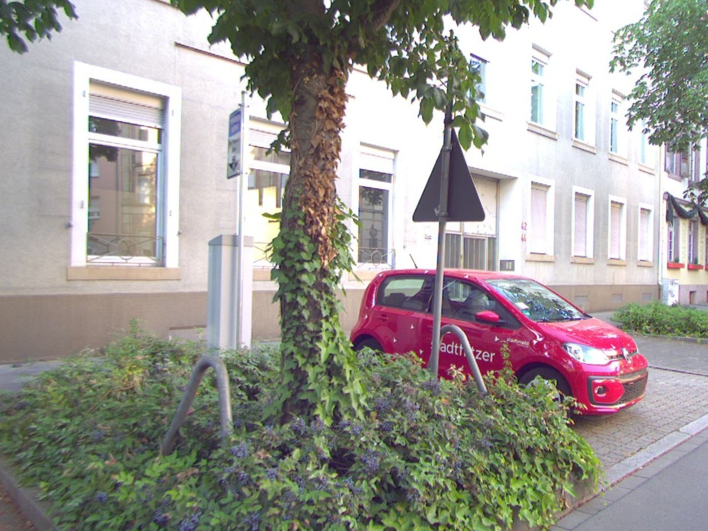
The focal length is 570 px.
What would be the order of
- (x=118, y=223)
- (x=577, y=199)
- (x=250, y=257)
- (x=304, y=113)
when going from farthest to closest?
(x=250, y=257)
(x=577, y=199)
(x=118, y=223)
(x=304, y=113)

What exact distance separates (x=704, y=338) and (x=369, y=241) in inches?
306

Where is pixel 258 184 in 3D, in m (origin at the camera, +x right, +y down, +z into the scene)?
(-2.80, -2.34, 17.58)

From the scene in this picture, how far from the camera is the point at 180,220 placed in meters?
9.00

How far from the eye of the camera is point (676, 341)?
1126cm

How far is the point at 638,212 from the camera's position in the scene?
19.7m

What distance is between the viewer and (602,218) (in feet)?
58.7

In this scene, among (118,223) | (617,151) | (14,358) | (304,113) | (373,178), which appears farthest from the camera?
(617,151)

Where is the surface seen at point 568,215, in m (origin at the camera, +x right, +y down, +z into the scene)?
(6.37, -1.43, 16.41)

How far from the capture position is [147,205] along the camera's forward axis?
886cm

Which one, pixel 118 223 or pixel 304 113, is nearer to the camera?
pixel 304 113

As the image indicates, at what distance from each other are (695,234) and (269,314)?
22.3m

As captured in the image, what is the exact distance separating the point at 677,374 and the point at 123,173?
15.4 m

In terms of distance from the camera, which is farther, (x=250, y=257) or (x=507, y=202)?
(x=250, y=257)

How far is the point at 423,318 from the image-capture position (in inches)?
255

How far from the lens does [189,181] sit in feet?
29.6

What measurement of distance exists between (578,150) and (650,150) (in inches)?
240

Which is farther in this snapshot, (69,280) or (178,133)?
(178,133)

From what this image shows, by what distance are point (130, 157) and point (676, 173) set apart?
2015 centimetres

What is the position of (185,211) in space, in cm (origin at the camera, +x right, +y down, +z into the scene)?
(-252, -78, 899)

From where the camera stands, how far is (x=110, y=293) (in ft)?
27.2

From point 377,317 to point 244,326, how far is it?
128 inches

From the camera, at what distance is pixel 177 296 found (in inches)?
349
